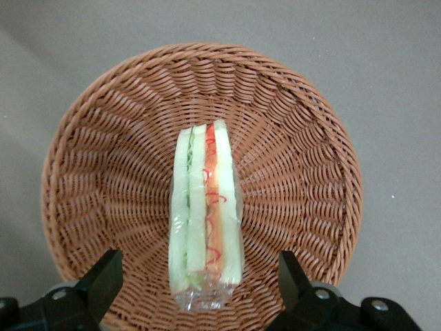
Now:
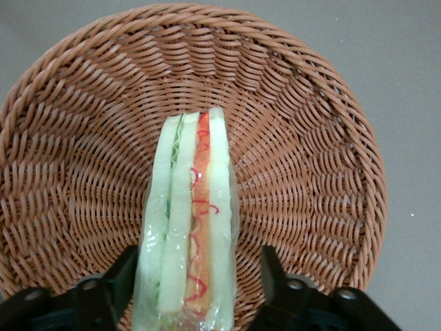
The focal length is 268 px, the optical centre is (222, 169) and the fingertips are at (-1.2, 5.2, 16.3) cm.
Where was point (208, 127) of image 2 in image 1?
[214, 136]
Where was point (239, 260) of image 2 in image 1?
[247, 243]
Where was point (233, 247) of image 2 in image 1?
[239, 225]
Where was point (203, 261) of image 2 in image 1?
[217, 235]
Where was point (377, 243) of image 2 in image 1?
[357, 219]
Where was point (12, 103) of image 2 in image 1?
[63, 128]
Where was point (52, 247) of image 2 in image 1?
[95, 241]
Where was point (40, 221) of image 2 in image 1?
[85, 220]
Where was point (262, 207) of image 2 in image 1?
[263, 198]
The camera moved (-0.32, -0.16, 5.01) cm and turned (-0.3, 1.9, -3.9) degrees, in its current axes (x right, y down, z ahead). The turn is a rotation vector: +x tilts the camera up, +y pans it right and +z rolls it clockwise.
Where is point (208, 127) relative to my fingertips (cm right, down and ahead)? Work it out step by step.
Same point in image 1: (214, 136)
Lens distortion: small
Corrected for the turn = (214, 136) rotated by (0.3, -1.9, 3.9) degrees = (207, 134)
Disparity in y = 134 − 127 = 7 px, too small to triangulate
Estimated depth ≈ 17.8 cm
Right of the camera = (x − centre x) × depth ÷ focal length = (208 − 222) × 17.8 ÷ 268 = -0.9 cm
Down from the camera = (y − centre y) × depth ÷ focal length = (127 − 169) × 17.8 ÷ 268 = -2.8 cm
From the fingertips = (right, down, depth) − fingertips = (-0.9, -2.8, 17.8) − (-1.2, 5.2, 16.3) = (0.3, -8.0, 1.5) cm
Is that point where the fingertips would close? no
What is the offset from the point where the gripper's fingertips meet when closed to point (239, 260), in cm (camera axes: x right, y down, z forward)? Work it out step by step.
Same point in image 1: (247, 243)
Lens distortion: small
Corrected for the turn = (247, 243) rotated by (0.3, -1.9, 3.9) degrees = (233, 243)
Disparity in y = 243 − 260 = -17 px
Pixels from centre = 243 − 169 = 74 px
Depth = (focal length × move down − pixels from centre × move ahead) ÷ disparity = (268 × (-0.16) − 74 × 5.01) ÷ (-17) = (-42.88 − 370.74) ÷ (-17) = -413.62 ÷ (-17) = 24.3 cm
Right of the camera = (x − centre x) × depth ÷ focal length = (239 − 222) × 24.3 ÷ 268 = 1.5 cm
Down from the camera = (y − centre y) × depth ÷ focal length = (260 − 169) × 24.3 ÷ 268 = 8.3 cm
From the fingertips = (right, down, depth) − fingertips = (1.5, 8.3, 24.3) − (-1.2, 5.2, 16.3) = (2.7, 3.1, 8.0) cm
Is that point where the fingertips would close? no
